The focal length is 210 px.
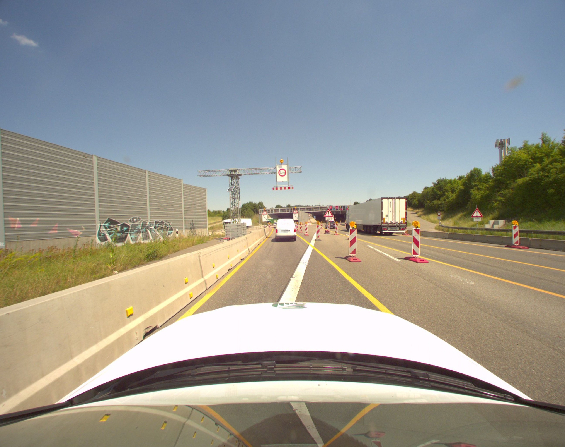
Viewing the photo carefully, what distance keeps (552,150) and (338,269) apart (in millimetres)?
39112

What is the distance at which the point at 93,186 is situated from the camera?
43.0 ft

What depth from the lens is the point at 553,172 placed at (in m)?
22.1

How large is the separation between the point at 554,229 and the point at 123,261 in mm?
27295

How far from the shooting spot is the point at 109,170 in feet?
46.4

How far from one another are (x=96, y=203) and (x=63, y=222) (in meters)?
2.11

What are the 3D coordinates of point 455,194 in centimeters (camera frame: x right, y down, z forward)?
(4961, -815, 6219)

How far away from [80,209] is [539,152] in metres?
50.0

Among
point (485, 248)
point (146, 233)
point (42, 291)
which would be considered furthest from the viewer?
point (146, 233)

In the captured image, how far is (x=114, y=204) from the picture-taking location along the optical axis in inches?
570

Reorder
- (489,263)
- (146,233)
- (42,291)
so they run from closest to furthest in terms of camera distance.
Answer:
(42,291), (489,263), (146,233)

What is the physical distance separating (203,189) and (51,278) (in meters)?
19.8

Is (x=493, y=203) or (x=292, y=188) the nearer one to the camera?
(x=292, y=188)

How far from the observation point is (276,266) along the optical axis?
7.51 metres

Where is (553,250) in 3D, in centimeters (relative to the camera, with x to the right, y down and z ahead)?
(1339, 141, 1059)

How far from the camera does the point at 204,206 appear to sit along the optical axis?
2459 cm

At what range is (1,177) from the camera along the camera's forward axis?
935 centimetres

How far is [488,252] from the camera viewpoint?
33.9 feet

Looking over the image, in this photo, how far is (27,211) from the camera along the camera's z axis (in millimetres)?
10165

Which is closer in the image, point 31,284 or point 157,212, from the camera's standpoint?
point 31,284

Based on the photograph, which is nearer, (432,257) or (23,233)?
(432,257)

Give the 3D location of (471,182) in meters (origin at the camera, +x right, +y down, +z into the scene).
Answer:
(43.54, -9.32, 49.81)

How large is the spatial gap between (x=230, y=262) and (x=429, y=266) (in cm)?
670
